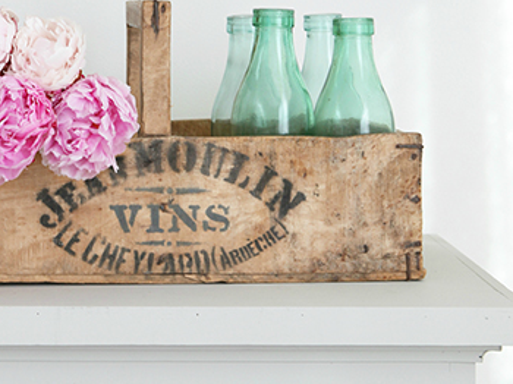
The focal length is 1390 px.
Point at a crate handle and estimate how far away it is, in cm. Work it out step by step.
Pixel: (150, 63)
Edge pixels: (147, 0), (154, 135)
Span in the image = √((154 - 147)² + (135 - 0)²) = 135 px
True span ≈ 13.1 cm
Depth = focal length · true span / span in the image = 1390 · 13.1 / 135 = 134.9 cm
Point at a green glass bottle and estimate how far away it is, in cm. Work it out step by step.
Pixel: (273, 82)
Edge pixels: (271, 135), (274, 9)
Span in the image = √((274 - 271)² + (135 - 9)²) = 126 px
True span ≈ 12.8 cm
Depth = focal length · true span / span in the image = 1390 · 12.8 / 126 = 141.2 cm
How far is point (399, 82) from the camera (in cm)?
164.4
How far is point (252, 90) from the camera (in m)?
1.41
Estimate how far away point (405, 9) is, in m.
1.64
